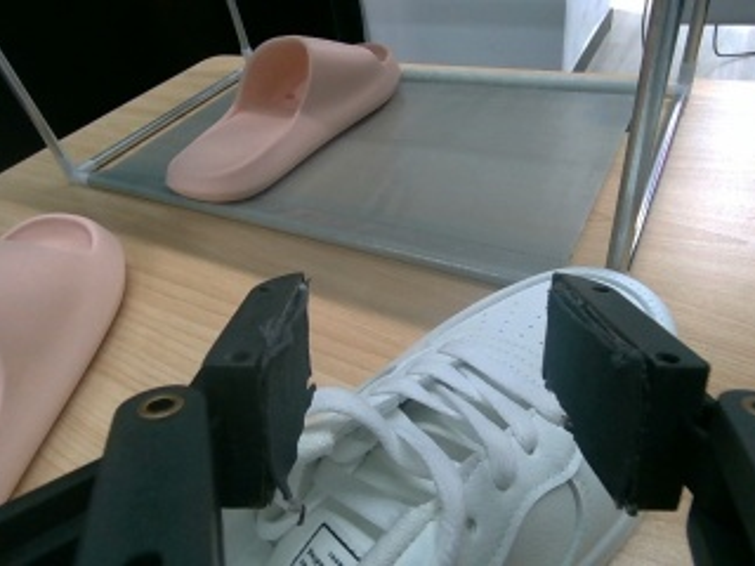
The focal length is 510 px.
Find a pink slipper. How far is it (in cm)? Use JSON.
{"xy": [317, 81], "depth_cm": 41.3}
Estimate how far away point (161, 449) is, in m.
0.06
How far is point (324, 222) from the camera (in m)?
0.36
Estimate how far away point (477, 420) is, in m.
0.14
